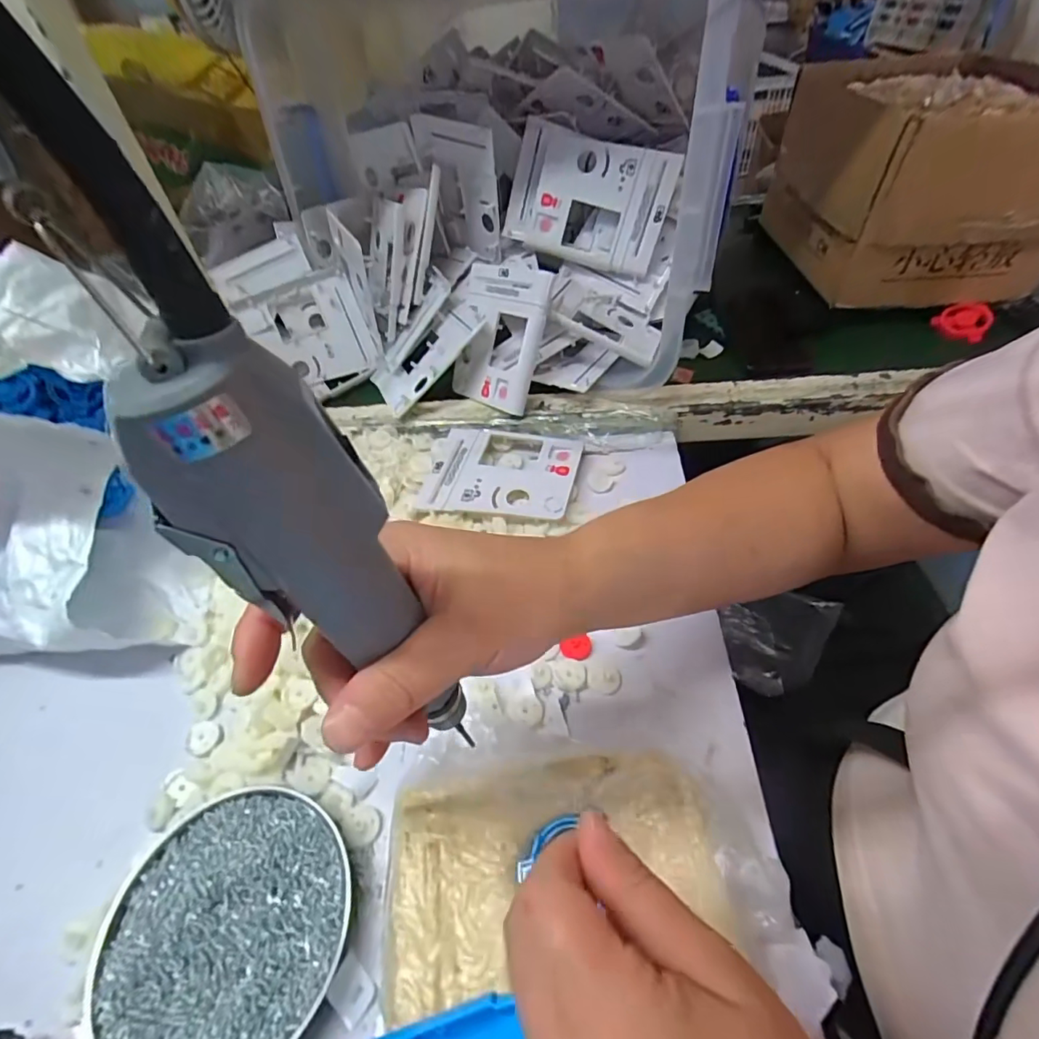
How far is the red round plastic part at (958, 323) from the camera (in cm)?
60.0
